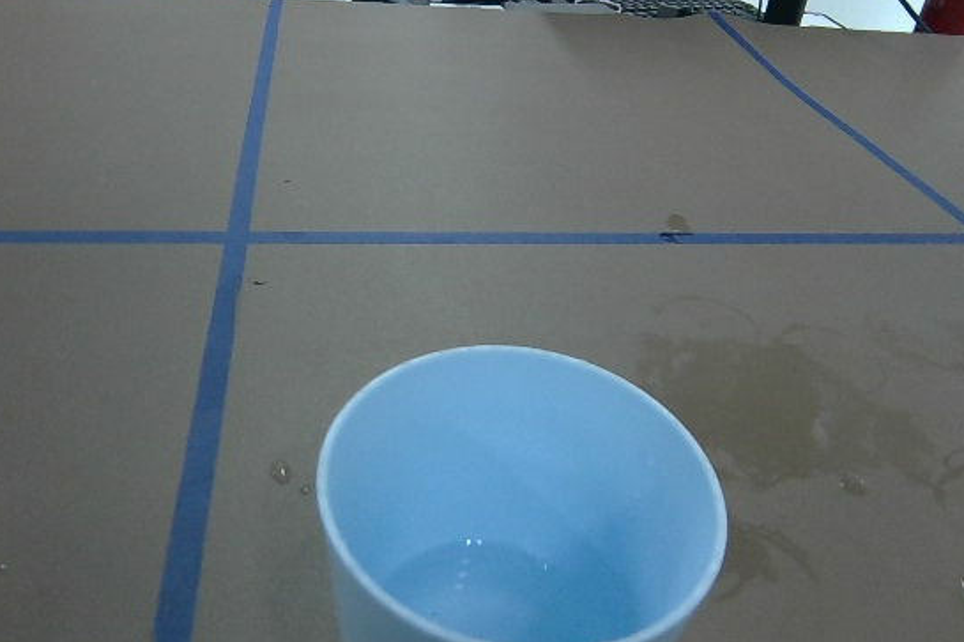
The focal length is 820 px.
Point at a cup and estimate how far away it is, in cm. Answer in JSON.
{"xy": [524, 517], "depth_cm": 21.0}
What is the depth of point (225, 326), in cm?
32.2
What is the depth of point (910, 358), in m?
0.348
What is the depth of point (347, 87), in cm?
54.4
